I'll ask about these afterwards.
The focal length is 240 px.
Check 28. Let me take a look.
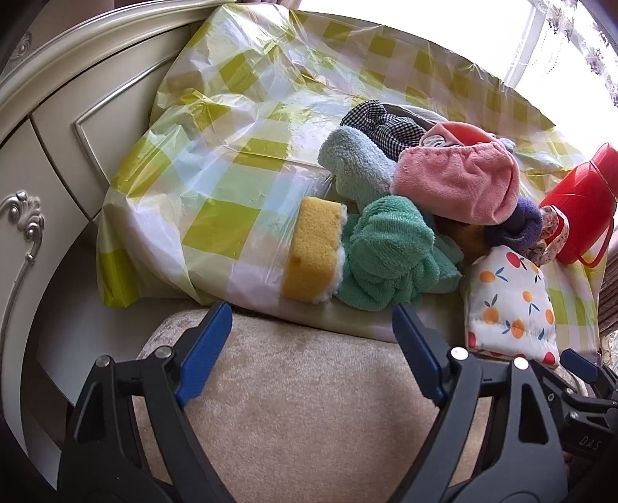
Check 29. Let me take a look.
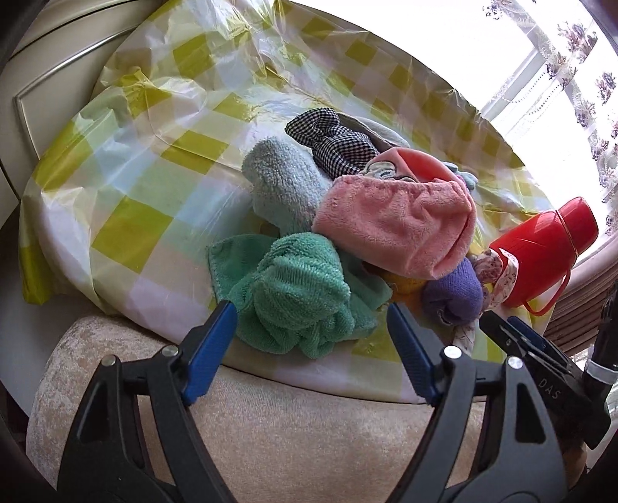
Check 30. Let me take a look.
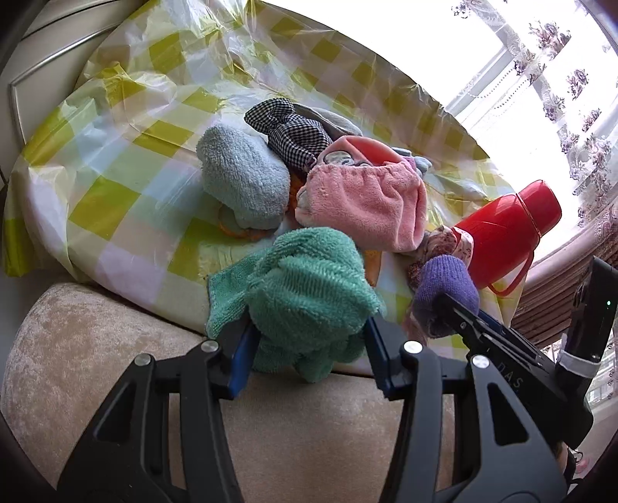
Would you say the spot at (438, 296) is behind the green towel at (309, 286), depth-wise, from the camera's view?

yes

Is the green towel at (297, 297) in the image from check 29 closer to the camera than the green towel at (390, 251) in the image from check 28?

yes

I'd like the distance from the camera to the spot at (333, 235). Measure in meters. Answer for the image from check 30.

0.097 m

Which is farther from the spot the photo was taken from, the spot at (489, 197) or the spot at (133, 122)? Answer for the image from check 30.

the spot at (489, 197)

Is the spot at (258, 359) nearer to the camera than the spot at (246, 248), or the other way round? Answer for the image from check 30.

the spot at (258, 359)

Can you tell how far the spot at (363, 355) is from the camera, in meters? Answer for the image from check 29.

0.173 m

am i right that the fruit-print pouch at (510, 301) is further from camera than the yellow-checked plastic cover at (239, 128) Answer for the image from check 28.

no

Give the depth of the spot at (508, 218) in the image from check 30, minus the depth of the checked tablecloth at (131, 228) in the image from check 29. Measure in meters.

0.137 m

